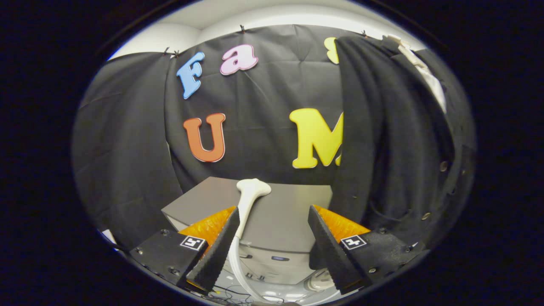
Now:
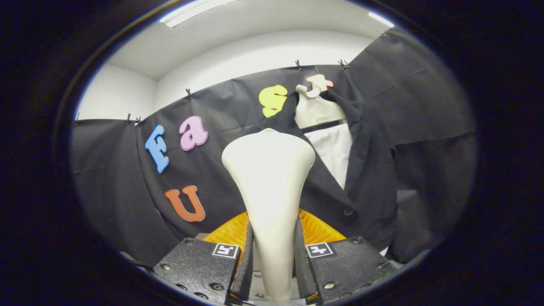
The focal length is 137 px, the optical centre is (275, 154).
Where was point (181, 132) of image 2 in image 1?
[224, 58]
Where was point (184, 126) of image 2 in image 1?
[230, 52]
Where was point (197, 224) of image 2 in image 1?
[210, 166]
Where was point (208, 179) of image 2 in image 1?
[244, 106]
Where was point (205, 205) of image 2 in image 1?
[229, 141]
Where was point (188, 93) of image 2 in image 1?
[242, 29]
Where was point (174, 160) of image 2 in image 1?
[207, 84]
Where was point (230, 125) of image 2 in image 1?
[286, 56]
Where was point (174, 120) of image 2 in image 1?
[219, 48]
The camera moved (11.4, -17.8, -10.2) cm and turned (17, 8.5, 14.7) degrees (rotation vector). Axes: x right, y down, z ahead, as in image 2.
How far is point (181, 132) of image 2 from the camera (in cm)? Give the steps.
In image 1: (224, 58)
Lens distortion: too large to triangulate
Depth by eye: about 71.4 cm
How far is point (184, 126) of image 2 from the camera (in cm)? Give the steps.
In image 1: (230, 52)
Lens distortion: too large to triangulate
Depth by eye: about 71.8 cm
